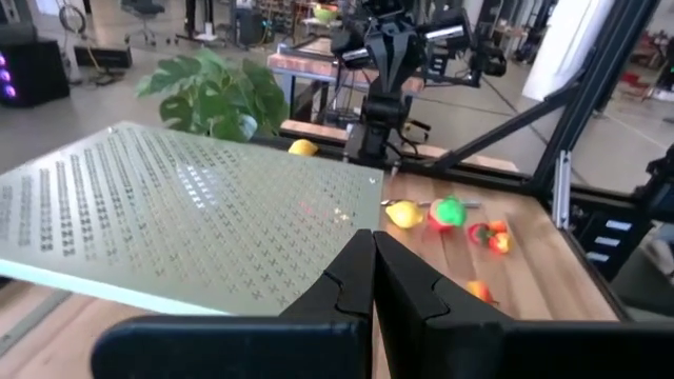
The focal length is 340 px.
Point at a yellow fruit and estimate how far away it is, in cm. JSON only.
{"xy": [405, 215], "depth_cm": 54.4}
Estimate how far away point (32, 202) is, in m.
0.257
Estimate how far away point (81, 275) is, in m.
0.206
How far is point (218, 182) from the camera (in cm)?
31.7
